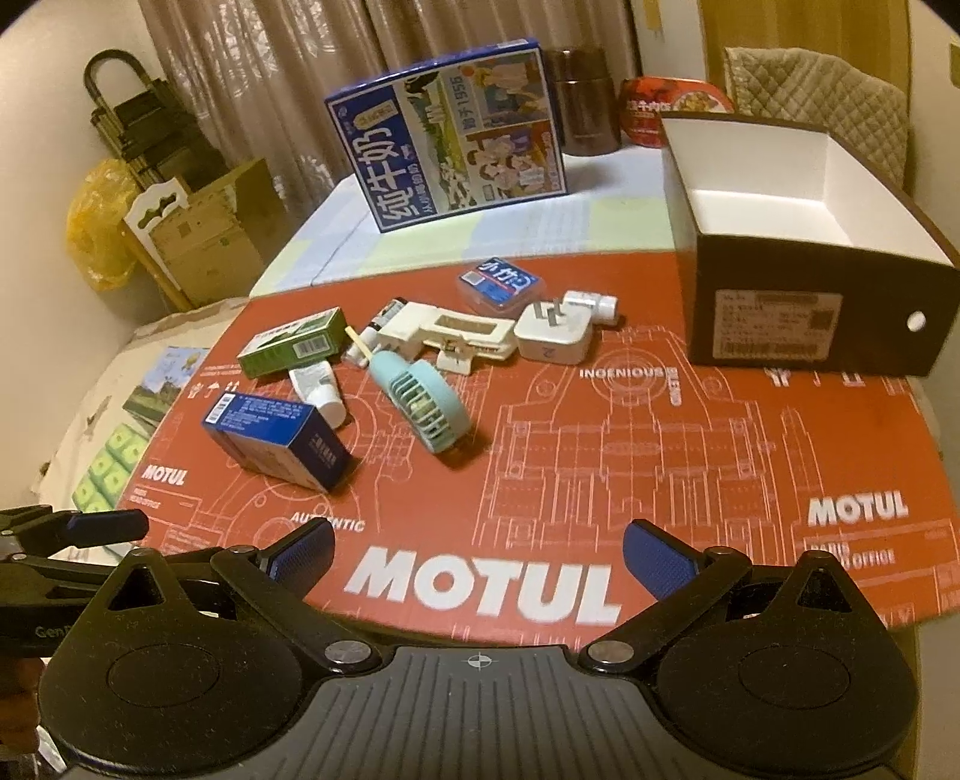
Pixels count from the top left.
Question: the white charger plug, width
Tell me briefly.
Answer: I'd put it at 6.2 cm.

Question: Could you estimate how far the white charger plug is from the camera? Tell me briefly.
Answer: Around 34.5 cm.

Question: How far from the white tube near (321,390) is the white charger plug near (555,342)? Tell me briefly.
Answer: Roughly 20.1 cm in a straight line.

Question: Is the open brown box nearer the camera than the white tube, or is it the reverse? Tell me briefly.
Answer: That's the open brown box.

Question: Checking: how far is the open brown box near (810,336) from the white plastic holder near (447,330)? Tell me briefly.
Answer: Close to 29.8 cm.

